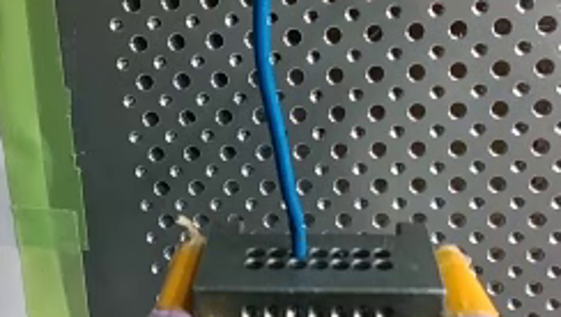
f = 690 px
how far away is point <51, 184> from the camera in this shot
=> 399 mm.
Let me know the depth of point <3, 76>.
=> 381 mm.
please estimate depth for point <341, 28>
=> 339 mm.
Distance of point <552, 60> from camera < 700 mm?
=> Yes.
